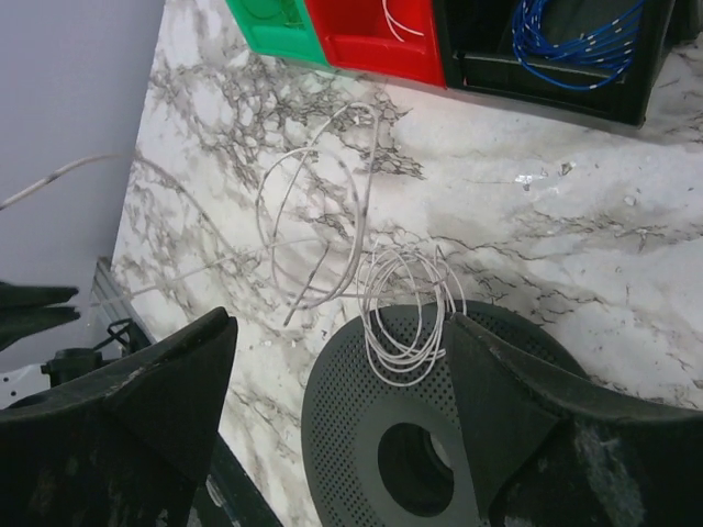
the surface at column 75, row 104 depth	26.2 inches
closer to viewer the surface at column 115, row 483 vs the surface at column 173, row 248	the surface at column 115, row 483
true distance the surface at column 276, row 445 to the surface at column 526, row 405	16.6 inches
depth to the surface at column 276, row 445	17.7 inches
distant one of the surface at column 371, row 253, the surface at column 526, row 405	the surface at column 371, row 253
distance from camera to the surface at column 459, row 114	12.3 inches
